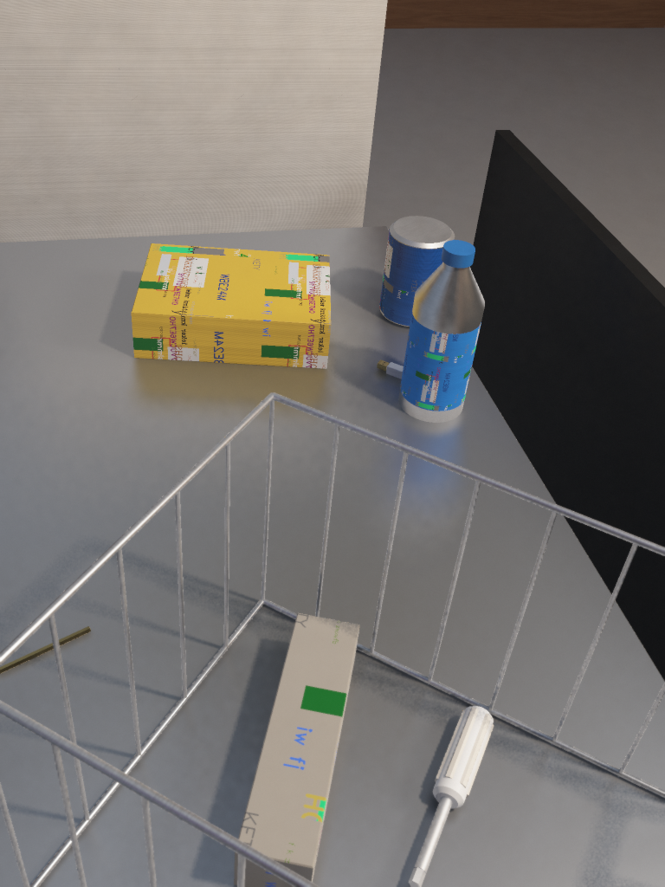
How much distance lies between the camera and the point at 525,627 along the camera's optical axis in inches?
29.46

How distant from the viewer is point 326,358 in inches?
39.10

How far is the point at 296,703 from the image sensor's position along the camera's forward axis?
0.625 metres

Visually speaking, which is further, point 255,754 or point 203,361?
point 203,361

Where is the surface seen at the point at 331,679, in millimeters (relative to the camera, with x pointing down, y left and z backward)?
(164, 1, -642)

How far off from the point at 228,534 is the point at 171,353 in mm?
407

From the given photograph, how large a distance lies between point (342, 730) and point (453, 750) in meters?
0.081

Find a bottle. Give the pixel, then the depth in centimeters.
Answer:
(442, 338), 88.0 centimeters

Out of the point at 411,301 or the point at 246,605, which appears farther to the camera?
the point at 411,301

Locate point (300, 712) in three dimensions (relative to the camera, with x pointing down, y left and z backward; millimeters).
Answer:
(181, 21, -620)

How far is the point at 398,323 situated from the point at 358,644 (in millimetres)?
470

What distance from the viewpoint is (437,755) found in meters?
0.652

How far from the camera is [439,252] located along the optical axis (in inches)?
40.07

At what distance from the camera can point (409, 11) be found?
13.410 feet

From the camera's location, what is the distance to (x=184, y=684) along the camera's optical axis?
655 mm

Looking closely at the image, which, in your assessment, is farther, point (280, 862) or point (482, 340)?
point (482, 340)

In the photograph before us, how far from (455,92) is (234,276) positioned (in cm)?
282.9

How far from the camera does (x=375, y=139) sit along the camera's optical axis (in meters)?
3.114
